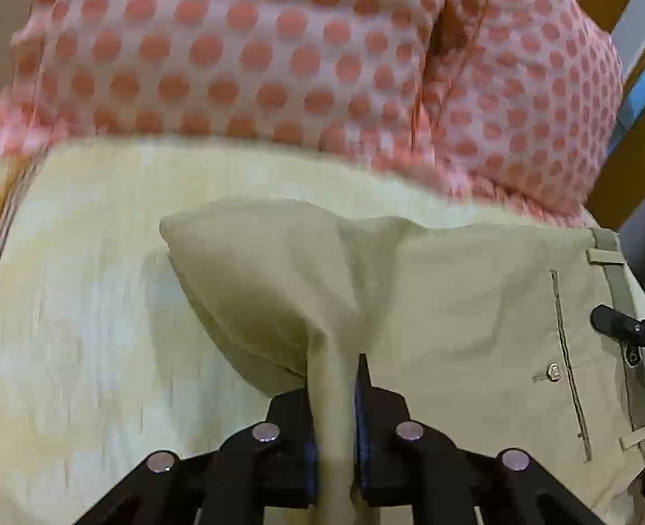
Operator: What's the depth of the pale yellow bedsheet seen at (77, 341) in this frame (cm)?
Robot: 14.8cm
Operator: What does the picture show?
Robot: A black gripper holds a fold of khaki trousers lying on a pale yellow bedsheet, with pink polka-dot pillows behind.
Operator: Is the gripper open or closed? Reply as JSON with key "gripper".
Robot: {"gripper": "closed"}
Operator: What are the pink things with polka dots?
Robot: Pillows
